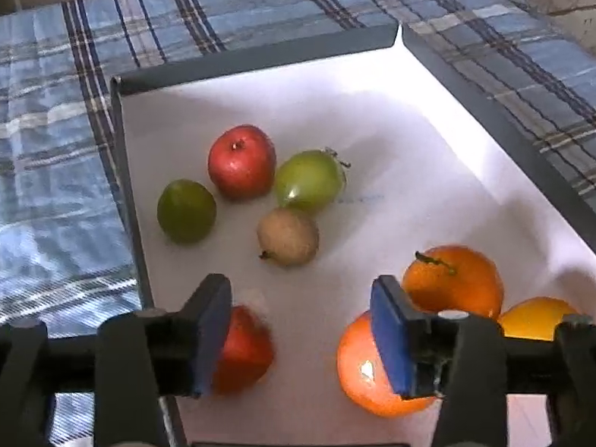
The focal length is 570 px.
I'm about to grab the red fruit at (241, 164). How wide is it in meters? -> Width-wise, the red fruit at (241, 164) comes in at 0.03 m.
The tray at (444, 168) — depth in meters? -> From the viewpoint of this photo, the tray at (444, 168) is 0.29 m away.
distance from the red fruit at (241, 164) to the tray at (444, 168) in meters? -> In the real scene, the red fruit at (241, 164) and the tray at (444, 168) are separated by 0.11 m, point to point.
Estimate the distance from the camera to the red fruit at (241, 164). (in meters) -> The photo places the red fruit at (241, 164) at a depth of 0.26 m.
